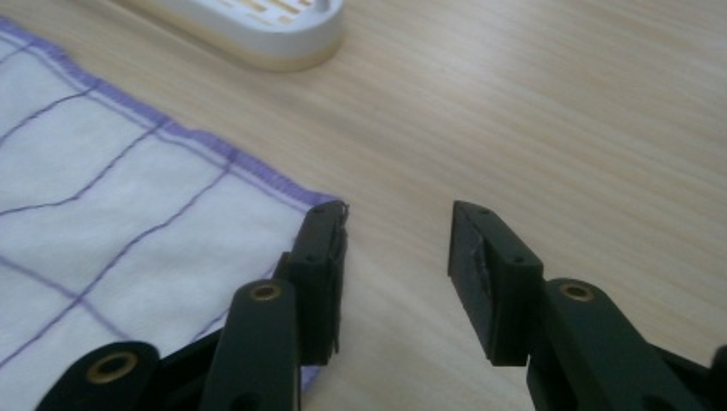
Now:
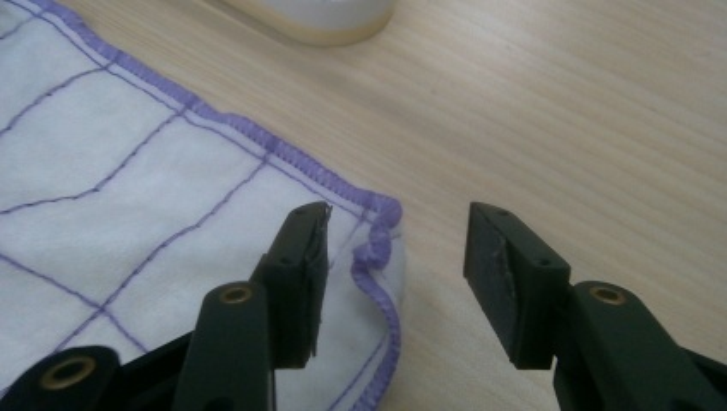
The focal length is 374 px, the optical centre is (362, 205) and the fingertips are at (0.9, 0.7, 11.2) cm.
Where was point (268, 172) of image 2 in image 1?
[229, 178]
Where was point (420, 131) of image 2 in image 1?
[364, 141]
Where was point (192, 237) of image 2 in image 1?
[161, 234]
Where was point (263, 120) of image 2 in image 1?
[225, 135]
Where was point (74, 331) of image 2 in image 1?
[54, 319]
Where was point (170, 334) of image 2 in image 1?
[139, 319]
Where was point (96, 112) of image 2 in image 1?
[77, 131]
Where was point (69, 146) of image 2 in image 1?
[51, 161]
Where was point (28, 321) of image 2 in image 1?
[12, 311]
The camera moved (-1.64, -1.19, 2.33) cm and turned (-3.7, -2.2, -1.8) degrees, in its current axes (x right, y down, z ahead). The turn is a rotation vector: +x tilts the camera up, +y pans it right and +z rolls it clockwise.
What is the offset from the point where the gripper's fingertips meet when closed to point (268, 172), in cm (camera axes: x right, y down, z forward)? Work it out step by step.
In image 1: (229, 178)
Lens distortion: small
Without the rotation = (229, 178) rotated by (3.7, 2.2, 1.8) degrees = (245, 150)
Shift in x = 245 - 268 = -23 px
Pixels from centre = 245 - 362 = -117 px
Depth = (focal length × move right - pixels from centre × move ahead) / shift = (374 × (-1.64) - (-117) × 2.33) / (-23) = (-613.36 - (-272.61)) / (-23) = -340.75 / (-23) = 14.8 cm
Right of the camera = (x - centre x) × depth / focal length = (268 - 362) × 14.8 / 374 = -3.7 cm
Down from the camera = (y - centre y) × depth / focal length = (172 - 205) × 14.8 / 374 = -1.3 cm
Offset = (right, down, depth) - fingertips = (-3.7, -1.3, 14.8) - (0.9, 0.7, 11.2) = (-4.6, -2.0, 3.6) cm
Would closing now pinch that exact spot? no
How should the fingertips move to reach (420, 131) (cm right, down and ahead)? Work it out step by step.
In image 1: (364, 141)
Lens distortion: small
Without the rotation = (364, 141) rotated by (3.7, 2.2, 1.8) degrees = (381, 116)
Shift in x = 381 - 420 = -39 px
Pixels from centre = 381 - 362 = 19 px
Depth = (focal length × move right - pixels from centre × move ahead) / shift = (374 × (-1.64) - 19 × 2.33) / (-39) = (-613.36 - 44.27) / (-39) = -657.63 / (-39) = 16.9 cm
Right of the camera = (x - centre x) × depth / focal length = (420 - 362) × 16.9 / 374 = 2.6 cm
Down from the camera = (y - centre y) × depth / focal length = (131 - 205) × 16.9 / 374 = -3.3 cm
Offset = (right, down, depth) - fingertips = (2.6, -3.3, 16.9) - (0.9, 0.7, 11.2) = (1.7, -4.0, 5.7) cm
Would closing now pinch that exact spot? no
